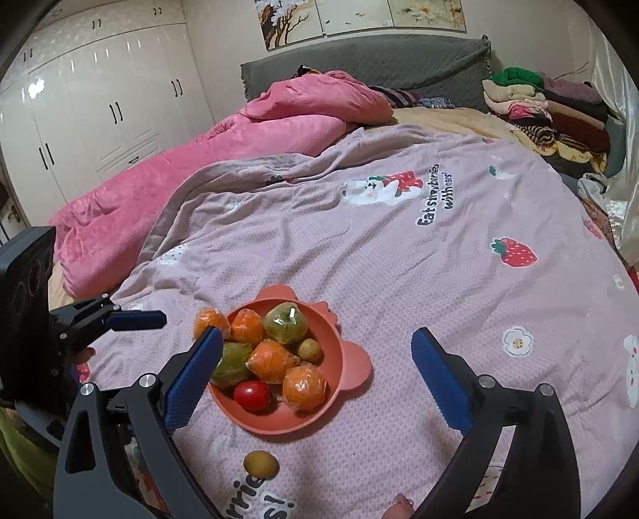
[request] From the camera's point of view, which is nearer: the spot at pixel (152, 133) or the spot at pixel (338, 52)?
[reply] The spot at pixel (338, 52)
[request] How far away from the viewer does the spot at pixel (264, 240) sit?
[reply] 0.35 m
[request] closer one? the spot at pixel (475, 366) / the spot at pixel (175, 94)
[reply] The spot at pixel (475, 366)
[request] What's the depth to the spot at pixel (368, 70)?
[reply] 1.41 m
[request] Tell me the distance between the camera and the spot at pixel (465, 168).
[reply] 0.45 m
